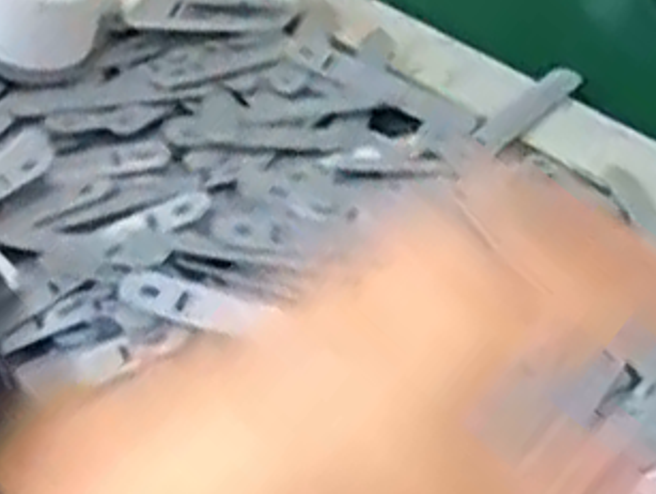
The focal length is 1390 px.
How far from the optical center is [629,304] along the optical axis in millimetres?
517

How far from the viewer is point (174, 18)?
0.65 meters

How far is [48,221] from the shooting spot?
562 mm

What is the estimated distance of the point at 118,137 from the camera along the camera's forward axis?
23.76 inches

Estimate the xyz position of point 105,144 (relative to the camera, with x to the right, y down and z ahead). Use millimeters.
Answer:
(-96, -45, 601)

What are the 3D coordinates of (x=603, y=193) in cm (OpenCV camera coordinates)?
(11.3, -2.2, 59.4)

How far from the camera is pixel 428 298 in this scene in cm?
29.0

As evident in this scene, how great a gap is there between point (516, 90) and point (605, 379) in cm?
21.1

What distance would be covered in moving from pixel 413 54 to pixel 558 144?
0.10 meters

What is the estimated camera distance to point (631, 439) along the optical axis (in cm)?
45.6

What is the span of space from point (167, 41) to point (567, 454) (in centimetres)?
30.9

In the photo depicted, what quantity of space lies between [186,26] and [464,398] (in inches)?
15.96

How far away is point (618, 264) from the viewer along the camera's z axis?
541 millimetres

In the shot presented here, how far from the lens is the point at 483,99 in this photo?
66.3 centimetres

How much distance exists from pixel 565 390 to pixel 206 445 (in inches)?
8.87

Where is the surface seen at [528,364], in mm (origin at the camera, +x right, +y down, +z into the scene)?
(67, 40, 478)

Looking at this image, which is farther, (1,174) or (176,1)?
(176,1)

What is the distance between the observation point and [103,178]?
0.58 m

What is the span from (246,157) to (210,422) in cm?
34.1
